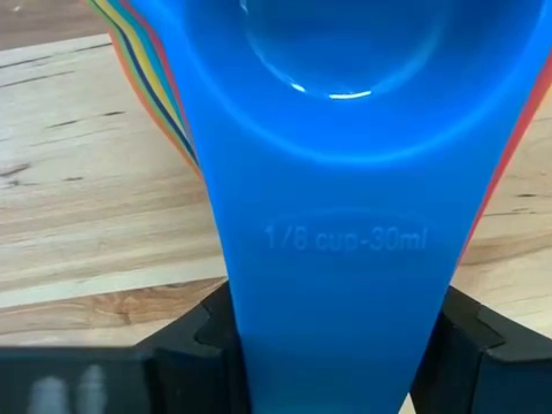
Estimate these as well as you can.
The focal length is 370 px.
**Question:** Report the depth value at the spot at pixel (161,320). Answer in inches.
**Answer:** 6.0in.

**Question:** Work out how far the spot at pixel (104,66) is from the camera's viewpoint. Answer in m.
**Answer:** 0.121m.

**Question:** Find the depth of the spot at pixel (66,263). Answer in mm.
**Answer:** 145mm.

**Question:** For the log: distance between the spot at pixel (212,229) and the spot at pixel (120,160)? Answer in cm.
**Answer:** 3.9cm.

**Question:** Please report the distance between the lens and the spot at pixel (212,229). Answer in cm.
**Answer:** 13.7cm.

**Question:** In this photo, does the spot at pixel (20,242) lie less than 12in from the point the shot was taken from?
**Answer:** Yes.

